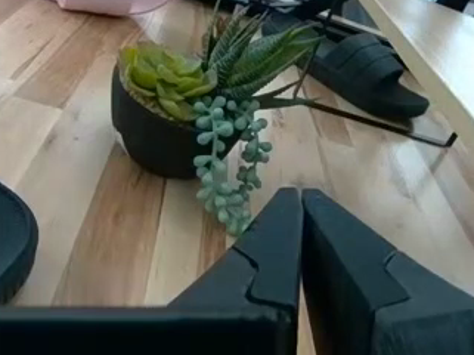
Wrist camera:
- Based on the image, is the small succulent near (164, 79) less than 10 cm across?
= yes
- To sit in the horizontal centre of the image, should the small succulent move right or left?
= right
